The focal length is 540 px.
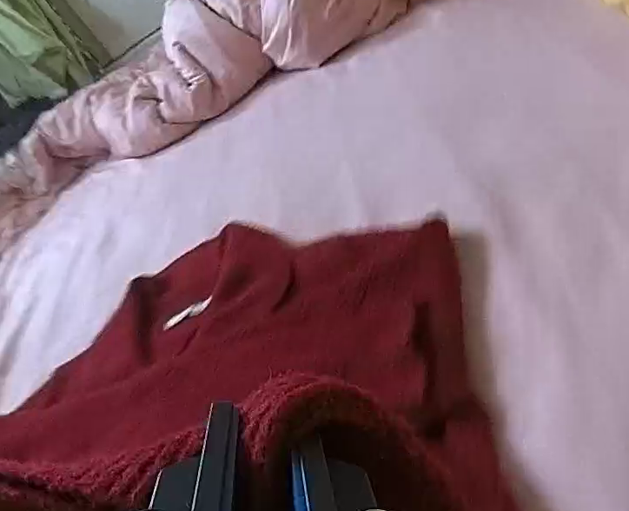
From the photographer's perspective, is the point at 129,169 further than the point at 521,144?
Yes

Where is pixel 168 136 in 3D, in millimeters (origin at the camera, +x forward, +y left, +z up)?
(950, 268, 225)

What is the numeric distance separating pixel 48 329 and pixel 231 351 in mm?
414

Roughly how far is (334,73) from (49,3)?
1.239 metres

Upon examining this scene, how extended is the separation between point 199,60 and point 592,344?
0.828 m

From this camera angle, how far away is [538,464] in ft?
0.822

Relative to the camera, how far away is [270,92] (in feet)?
2.885

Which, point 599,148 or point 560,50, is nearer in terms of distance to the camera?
point 599,148

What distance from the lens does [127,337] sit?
1.722 feet

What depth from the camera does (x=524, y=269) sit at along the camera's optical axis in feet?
1.151

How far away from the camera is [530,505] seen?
0.236m

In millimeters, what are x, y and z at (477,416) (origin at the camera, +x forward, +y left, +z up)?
(276, -92, -87)

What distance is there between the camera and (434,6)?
0.794 meters

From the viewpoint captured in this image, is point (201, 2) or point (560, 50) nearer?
point (560, 50)

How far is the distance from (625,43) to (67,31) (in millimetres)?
1627

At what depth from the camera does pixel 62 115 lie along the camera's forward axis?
110.0 centimetres

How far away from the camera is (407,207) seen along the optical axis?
18.43 inches
